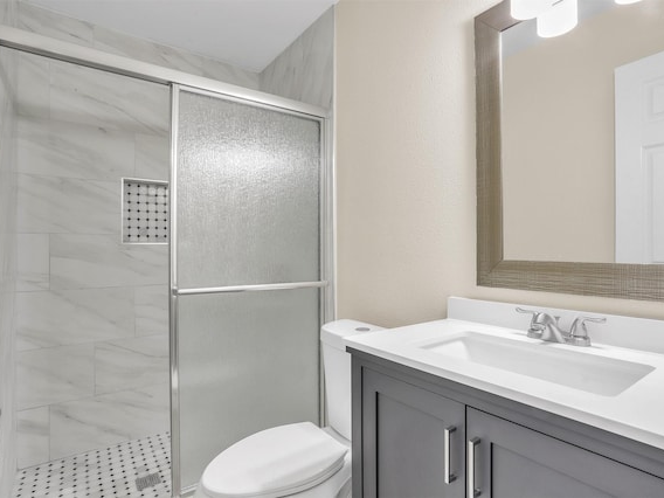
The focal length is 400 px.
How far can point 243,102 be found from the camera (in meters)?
1.86

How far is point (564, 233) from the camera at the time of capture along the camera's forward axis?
1148 millimetres

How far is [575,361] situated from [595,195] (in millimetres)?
458

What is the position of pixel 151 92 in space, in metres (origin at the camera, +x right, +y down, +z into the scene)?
(-1.09, -0.94, 2.43)

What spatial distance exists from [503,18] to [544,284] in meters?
0.86

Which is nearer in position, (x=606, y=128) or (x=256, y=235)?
(x=606, y=128)

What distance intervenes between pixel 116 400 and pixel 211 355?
3.26 feet

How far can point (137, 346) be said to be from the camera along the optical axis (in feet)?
7.84

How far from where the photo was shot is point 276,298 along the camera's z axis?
196 centimetres

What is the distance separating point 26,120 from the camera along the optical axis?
2.07 meters

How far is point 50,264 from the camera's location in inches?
84.1

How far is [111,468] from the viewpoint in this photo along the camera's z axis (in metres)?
2.11

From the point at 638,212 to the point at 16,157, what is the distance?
103 inches

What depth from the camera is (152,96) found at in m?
2.43

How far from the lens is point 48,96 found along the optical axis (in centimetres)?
213

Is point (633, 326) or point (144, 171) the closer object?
point (633, 326)

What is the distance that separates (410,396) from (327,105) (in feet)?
5.40

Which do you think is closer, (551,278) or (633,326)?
(633,326)

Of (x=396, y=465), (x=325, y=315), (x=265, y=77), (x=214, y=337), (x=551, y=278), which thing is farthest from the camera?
(x=265, y=77)

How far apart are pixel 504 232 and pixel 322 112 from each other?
1.22 meters

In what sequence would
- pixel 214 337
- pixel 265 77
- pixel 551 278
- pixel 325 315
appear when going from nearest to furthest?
pixel 551 278 < pixel 214 337 < pixel 325 315 < pixel 265 77

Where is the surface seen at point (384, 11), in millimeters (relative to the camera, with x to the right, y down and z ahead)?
(231, -1056, 1760)

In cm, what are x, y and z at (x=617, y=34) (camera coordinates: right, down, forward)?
(76, -57, 104)
